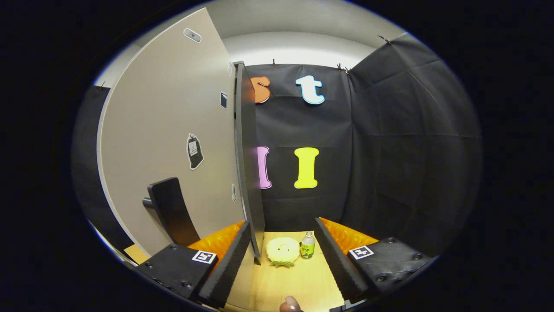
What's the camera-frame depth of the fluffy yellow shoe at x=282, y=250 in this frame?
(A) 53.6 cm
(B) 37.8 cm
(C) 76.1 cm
A
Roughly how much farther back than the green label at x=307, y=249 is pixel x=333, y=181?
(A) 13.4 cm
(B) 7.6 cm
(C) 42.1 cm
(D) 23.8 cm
C
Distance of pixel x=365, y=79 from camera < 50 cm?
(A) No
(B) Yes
A
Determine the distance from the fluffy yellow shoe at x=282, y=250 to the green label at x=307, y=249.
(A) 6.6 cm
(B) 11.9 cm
B
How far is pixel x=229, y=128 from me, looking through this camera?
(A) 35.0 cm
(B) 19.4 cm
A
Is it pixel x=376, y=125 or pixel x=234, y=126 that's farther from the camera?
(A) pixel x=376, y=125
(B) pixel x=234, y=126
A
